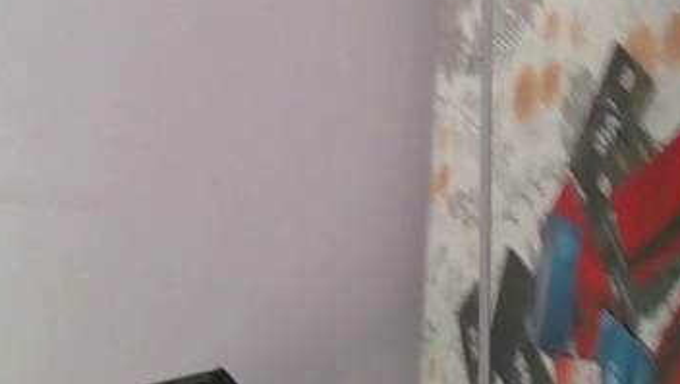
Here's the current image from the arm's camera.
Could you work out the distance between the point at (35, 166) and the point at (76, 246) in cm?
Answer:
Just about 7.3 cm.
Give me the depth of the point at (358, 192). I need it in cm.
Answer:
Approximately 78.8 cm.
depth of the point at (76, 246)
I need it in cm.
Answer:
Estimated at 73.7 cm.
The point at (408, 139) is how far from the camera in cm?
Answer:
80.1 cm or so.
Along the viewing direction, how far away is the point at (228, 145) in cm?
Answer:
Maybe 76.8 cm.
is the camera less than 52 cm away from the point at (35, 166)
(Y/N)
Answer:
N
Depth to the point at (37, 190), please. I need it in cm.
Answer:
73.4 cm, roughly.
